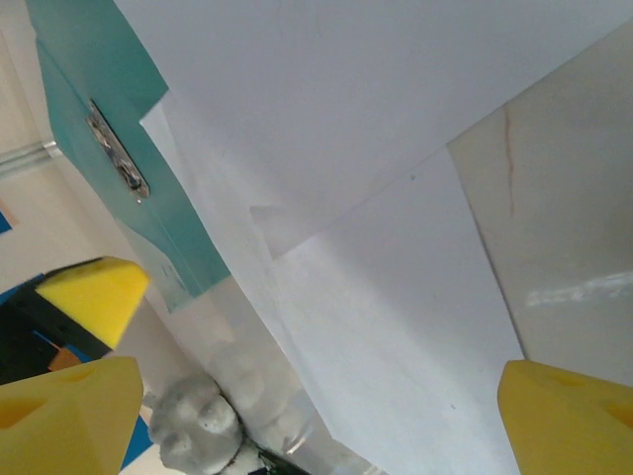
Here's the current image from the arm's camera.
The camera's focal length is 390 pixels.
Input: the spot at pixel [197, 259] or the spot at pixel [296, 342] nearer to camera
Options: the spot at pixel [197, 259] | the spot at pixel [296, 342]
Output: the spot at pixel [296, 342]
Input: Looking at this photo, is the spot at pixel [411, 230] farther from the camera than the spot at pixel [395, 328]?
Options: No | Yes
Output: No
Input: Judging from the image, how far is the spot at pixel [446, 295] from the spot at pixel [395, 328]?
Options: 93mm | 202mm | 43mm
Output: 43mm
